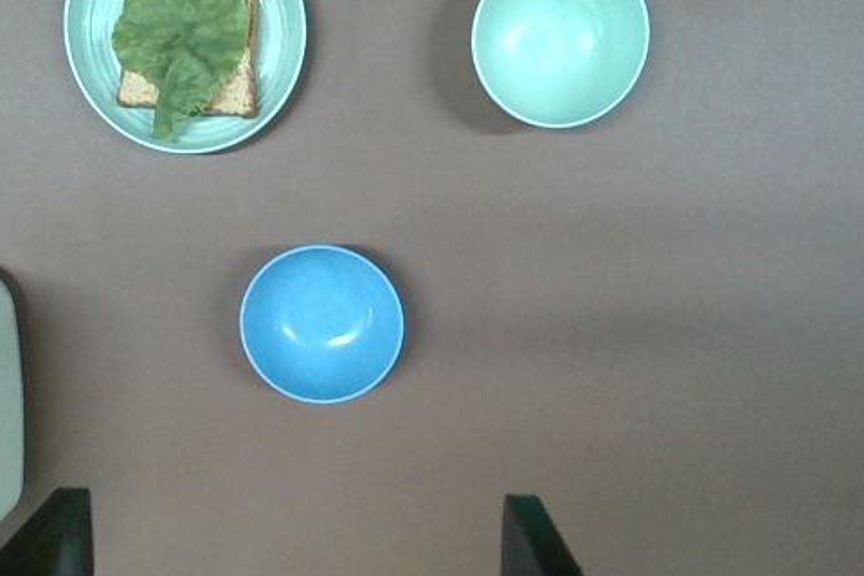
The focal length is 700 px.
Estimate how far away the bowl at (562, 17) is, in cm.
53.3
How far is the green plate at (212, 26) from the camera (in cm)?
57.8
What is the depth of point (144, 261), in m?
0.627
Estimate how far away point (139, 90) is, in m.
0.576
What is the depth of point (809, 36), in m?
0.574
